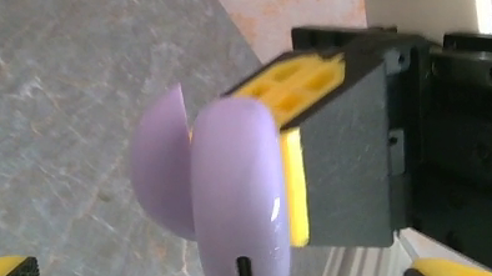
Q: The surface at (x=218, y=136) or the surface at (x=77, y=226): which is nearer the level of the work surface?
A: the surface at (x=77, y=226)
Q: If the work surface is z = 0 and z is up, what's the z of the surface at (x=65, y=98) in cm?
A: 0 centimeters
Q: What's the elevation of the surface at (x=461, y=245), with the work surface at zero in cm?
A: 25 centimeters
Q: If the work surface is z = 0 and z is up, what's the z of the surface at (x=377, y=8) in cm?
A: 26 centimeters
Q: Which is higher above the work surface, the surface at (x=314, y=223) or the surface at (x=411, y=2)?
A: the surface at (x=411, y=2)
